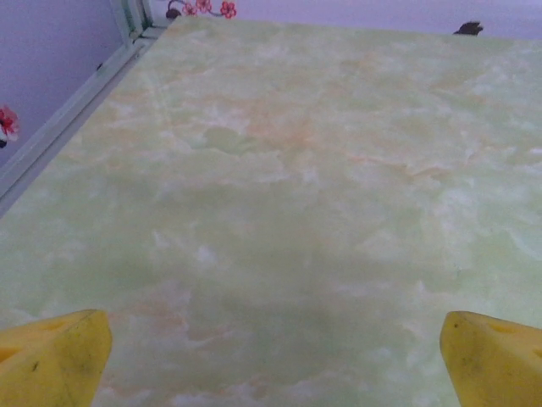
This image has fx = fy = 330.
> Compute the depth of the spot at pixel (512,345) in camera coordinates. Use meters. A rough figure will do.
Roughly 0.07 meters.
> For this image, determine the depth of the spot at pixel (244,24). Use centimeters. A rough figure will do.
Close to 38 centimeters.
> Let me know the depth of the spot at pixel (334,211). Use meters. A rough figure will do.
I'd say 0.20 meters.
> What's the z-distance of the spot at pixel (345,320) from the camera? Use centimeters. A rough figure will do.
I'd estimate 16 centimeters.
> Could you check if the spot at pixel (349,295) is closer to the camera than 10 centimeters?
No
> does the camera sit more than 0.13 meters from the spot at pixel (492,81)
Yes
